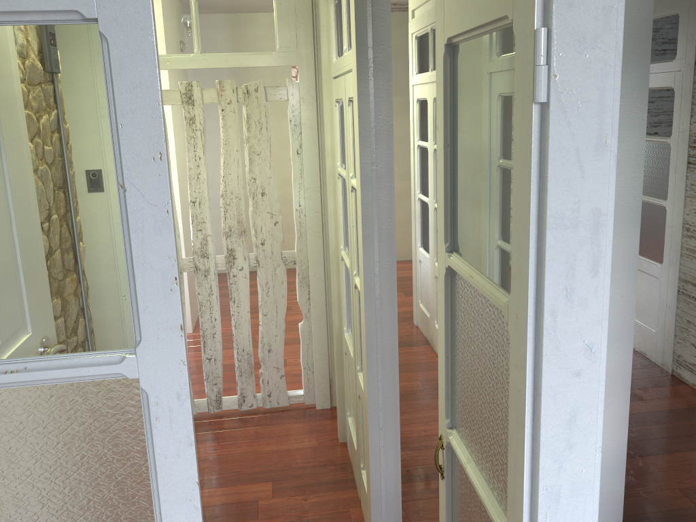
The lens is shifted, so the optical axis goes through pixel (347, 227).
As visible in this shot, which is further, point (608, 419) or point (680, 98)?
point (680, 98)

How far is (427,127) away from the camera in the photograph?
504 cm

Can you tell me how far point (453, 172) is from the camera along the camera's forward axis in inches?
51.4

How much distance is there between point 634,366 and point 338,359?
2367 millimetres

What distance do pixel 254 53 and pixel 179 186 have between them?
2.04 meters

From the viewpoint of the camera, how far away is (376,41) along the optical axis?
1.96 meters

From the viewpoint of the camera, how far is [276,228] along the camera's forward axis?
3726 mm

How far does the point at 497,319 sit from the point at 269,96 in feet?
9.06

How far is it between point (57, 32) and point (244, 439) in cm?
325

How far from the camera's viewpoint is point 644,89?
6.91 ft

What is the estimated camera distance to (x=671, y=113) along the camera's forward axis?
409cm

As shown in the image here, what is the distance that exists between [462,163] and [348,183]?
58.1 inches

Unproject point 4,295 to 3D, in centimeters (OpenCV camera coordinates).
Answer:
(-47, 9, 82)

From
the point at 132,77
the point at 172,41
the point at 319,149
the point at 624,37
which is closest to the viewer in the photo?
the point at 132,77

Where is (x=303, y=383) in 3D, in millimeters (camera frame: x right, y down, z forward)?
(-292, 1026, 3949)

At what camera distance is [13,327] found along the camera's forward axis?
83 cm

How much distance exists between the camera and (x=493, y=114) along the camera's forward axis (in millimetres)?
1055

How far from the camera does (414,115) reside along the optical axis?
497 centimetres

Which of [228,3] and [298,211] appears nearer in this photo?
[298,211]

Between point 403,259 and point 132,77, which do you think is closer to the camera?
point 132,77

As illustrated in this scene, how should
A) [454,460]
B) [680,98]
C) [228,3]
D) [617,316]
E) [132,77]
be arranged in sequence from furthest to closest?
[228,3], [680,98], [617,316], [454,460], [132,77]

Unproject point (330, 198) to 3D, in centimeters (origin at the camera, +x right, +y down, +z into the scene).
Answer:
(-9, -16, 325)

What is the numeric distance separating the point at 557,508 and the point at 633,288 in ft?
4.91
